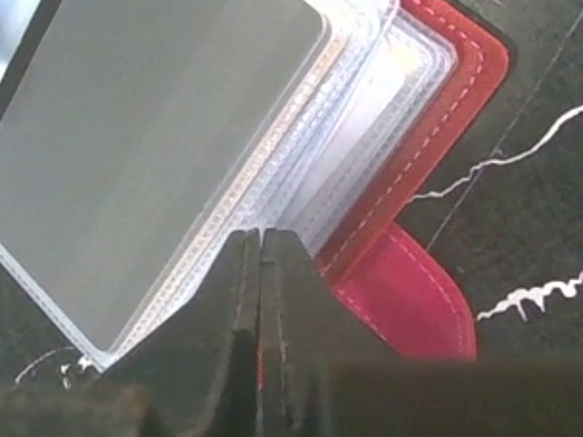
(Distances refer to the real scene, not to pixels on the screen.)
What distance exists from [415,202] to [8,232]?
8.7cm

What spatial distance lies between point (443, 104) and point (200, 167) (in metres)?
0.046

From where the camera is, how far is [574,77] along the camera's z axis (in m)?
0.147

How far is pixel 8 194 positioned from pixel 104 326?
0.117 ft

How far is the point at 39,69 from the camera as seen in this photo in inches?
6.54

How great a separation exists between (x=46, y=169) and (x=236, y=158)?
1.79 inches

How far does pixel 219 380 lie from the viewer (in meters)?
0.081

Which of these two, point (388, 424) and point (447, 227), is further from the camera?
point (447, 227)

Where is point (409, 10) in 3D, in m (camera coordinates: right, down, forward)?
(0.021, -0.038, 0.149)

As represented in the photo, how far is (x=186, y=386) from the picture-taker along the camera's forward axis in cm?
8.0

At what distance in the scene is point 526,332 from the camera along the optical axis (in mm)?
164

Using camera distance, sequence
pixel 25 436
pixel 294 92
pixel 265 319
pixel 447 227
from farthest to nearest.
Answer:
1. pixel 447 227
2. pixel 294 92
3. pixel 265 319
4. pixel 25 436

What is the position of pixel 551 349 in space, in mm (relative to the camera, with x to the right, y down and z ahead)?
(49, 24, 160)

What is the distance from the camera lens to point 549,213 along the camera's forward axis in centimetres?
15.6

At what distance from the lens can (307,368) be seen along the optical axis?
82mm

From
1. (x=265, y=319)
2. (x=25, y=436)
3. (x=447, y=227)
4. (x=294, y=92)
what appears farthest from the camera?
(x=447, y=227)

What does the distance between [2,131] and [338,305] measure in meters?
0.101

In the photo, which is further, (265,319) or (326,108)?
(326,108)

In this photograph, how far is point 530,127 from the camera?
15.2cm

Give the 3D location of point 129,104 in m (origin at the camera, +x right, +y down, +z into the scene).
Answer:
(-0.031, -0.022, 0.159)

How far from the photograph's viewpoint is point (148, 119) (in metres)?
0.157

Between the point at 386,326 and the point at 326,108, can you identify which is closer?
the point at 326,108

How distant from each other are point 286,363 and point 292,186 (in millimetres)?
70
